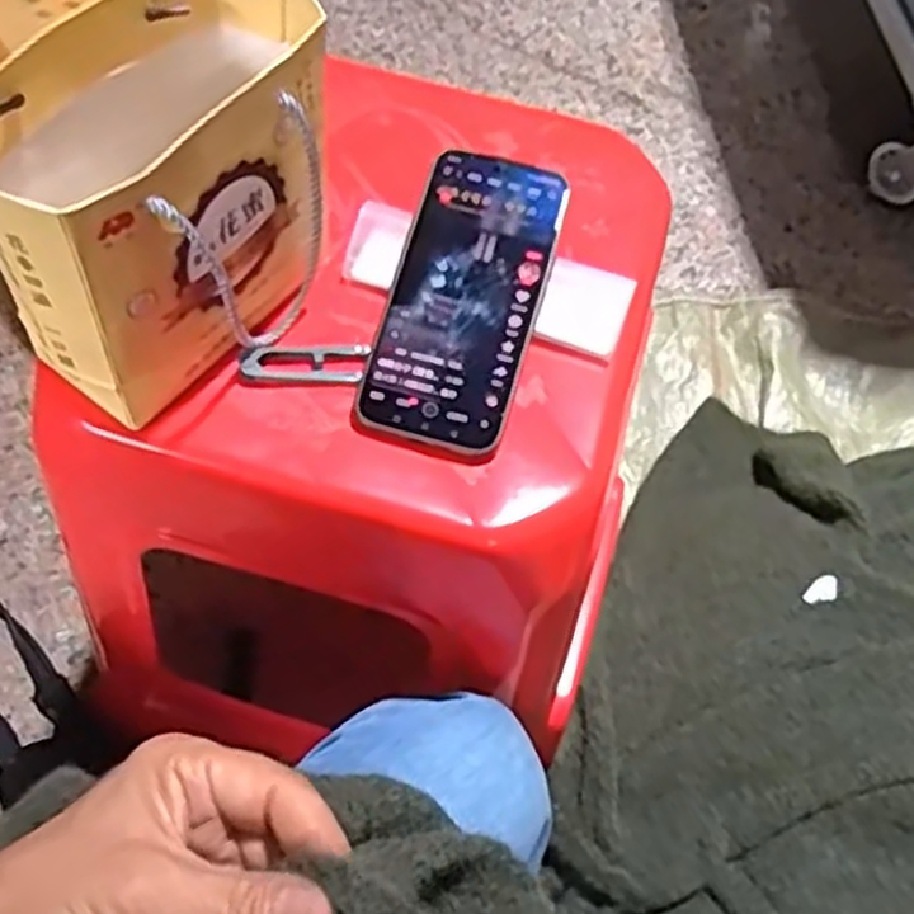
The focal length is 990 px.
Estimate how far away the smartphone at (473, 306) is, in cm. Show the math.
Edge pixels: (508, 161), (421, 448)
Real span across the line of sight ~ 15.5 cm
Apparent span = sqrt((508 - 421)**2 + (448 - 161)**2) = 300 px
Depth = focal length * real span / apparent span = 990 * 15.5 / 300 = 51.1 cm
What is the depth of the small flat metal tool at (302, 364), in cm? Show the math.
Edge pixels: (237, 364), (366, 366)
Real span across the line of sight ~ 6.7 cm
Apparent span = sqrt((366 - 237)**2 + (366 - 364)**2) = 129 px
Depth = focal length * real span / apparent span = 990 * 6.7 / 129 = 51.4 cm
